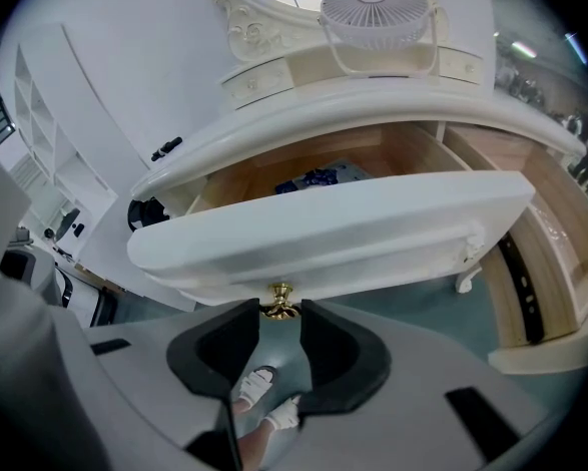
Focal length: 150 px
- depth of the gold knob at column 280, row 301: 4.5 inches
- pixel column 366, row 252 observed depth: 3.4 inches
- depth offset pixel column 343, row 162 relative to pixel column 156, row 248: 6.1 inches
